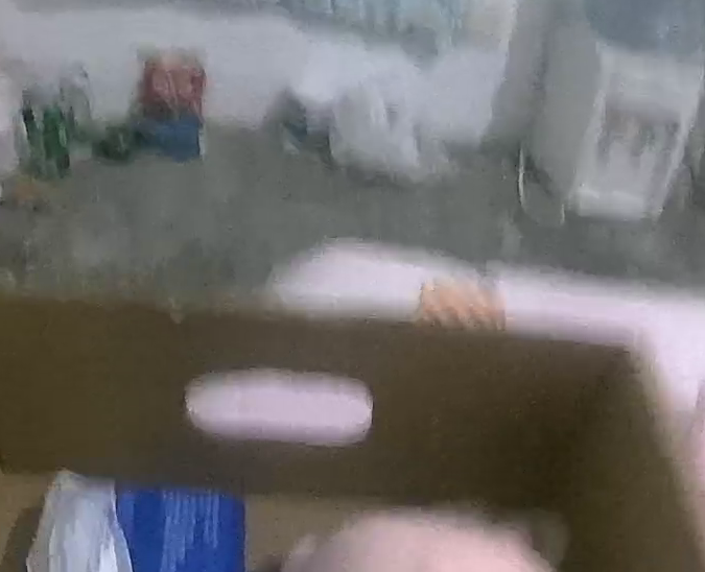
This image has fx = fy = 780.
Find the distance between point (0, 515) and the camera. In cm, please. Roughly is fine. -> 32
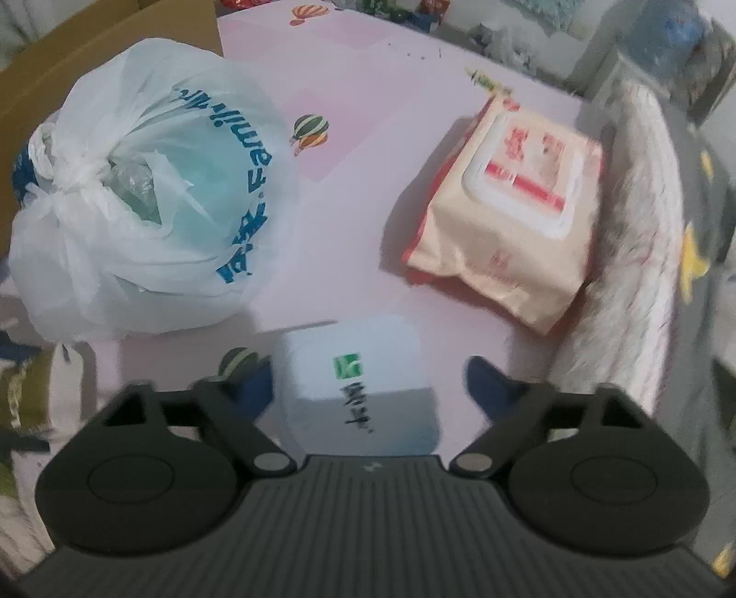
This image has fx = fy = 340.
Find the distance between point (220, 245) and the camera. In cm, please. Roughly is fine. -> 18
